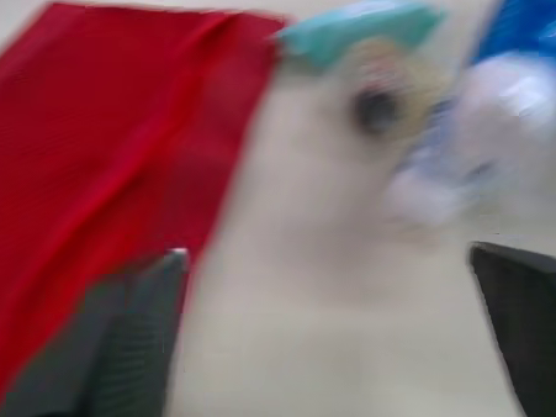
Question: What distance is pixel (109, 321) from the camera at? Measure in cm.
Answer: 6.6 cm from the camera.

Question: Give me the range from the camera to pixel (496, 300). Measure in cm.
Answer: Close to 9.2 cm.

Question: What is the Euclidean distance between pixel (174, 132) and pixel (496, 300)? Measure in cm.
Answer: It comes to 17.8 cm.

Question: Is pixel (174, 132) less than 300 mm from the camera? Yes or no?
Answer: yes

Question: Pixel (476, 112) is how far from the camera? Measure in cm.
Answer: Around 11.1 cm.

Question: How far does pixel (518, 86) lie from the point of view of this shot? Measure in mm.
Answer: Close to 106 mm.

